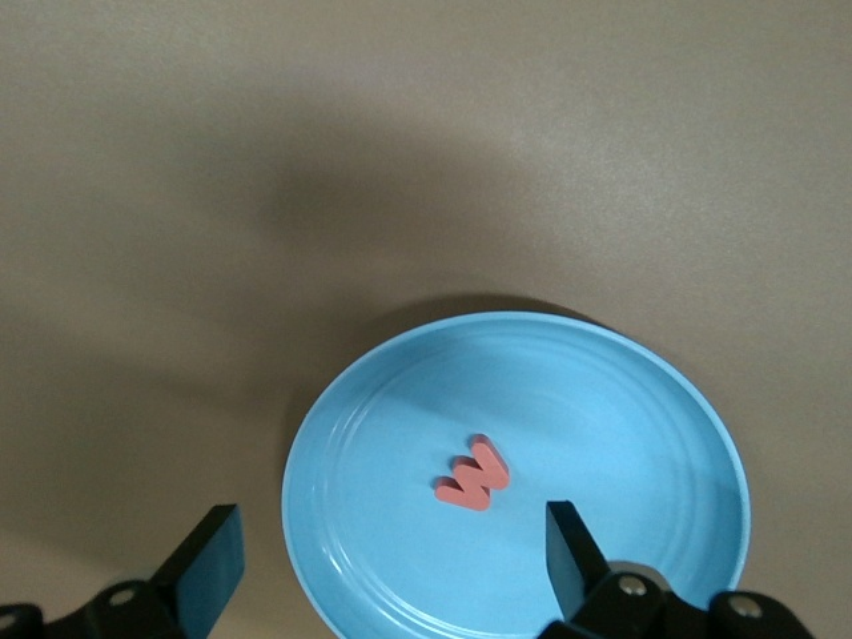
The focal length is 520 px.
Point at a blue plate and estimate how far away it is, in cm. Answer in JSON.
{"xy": [585, 400], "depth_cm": 21.8}
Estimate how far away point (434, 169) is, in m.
0.206
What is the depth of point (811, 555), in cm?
23.3
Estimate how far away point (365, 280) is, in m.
0.220
